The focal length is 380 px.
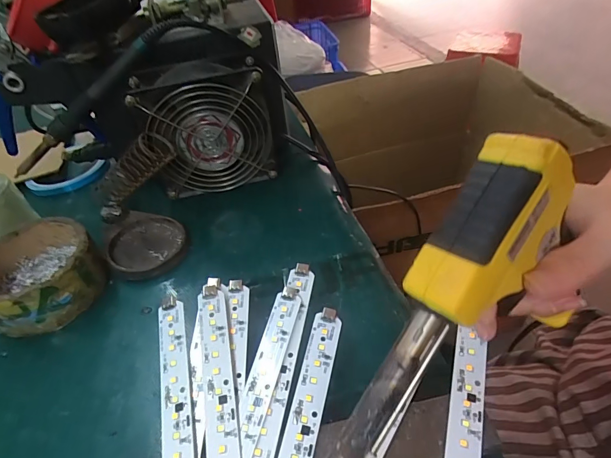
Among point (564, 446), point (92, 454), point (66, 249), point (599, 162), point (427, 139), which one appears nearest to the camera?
point (92, 454)

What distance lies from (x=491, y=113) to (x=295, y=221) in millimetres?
749

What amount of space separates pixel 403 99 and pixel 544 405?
68.0cm

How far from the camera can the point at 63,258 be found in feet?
1.064

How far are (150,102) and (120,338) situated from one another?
18.8cm

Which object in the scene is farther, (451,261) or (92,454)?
(92,454)

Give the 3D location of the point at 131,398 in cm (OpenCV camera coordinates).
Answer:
(-11.3, 11.0, 24.5)

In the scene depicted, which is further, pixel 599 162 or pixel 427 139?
pixel 427 139

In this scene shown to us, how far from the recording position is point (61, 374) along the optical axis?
26.0 cm

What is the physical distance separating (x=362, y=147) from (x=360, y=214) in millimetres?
417

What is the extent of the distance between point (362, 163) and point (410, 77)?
0.800 ft

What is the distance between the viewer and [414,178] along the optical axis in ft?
3.339

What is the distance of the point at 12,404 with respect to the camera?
248 millimetres

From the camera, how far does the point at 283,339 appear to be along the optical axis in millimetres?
233

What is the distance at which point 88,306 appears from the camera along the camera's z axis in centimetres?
29.9

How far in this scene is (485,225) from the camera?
0.150 m

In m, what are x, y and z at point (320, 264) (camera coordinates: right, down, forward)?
(0.012, 0.029, 0.311)

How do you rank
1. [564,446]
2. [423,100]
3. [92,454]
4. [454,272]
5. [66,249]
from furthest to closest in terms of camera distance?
[423,100], [66,249], [564,446], [92,454], [454,272]

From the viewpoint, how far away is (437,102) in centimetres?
85.8

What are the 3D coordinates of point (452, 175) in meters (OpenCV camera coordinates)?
(0.396, -0.143, 1.017)

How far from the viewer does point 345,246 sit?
324 mm

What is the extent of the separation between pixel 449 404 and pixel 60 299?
27.5cm

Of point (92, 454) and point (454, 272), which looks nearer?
point (454, 272)
